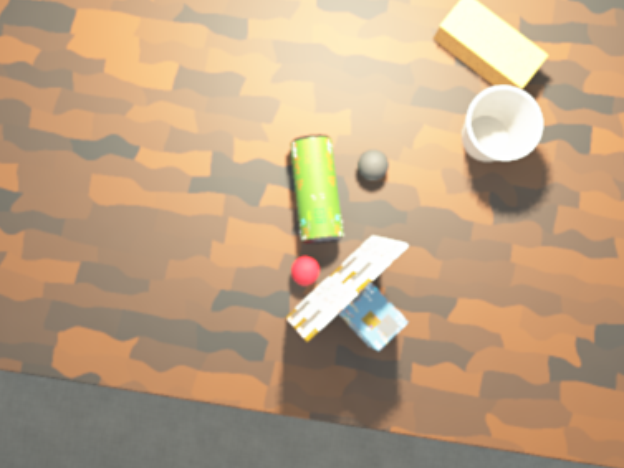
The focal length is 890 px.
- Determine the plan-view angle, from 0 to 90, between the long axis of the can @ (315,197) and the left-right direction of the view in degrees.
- 83°
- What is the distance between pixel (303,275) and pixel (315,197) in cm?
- 9.8 centimeters
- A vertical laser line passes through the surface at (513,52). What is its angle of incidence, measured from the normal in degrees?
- 0°
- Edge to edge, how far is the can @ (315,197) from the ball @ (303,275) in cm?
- 1.6 centimeters
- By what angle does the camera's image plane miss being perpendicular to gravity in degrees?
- 5°
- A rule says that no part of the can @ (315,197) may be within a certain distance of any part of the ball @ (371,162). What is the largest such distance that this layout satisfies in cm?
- 3.0 centimeters
